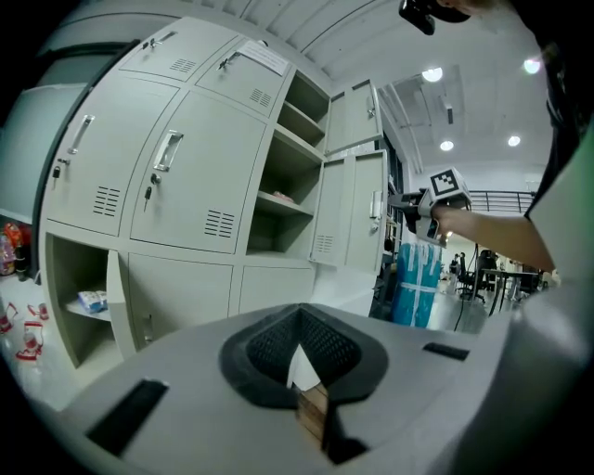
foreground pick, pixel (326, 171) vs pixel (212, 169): pixel (212, 169)
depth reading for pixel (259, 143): 0.37 meters
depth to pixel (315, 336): 0.09 meters
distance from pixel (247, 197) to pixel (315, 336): 0.37 meters
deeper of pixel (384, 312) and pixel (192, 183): pixel (384, 312)
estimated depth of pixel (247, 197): 0.37 meters
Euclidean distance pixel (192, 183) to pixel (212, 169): 0.06 meters
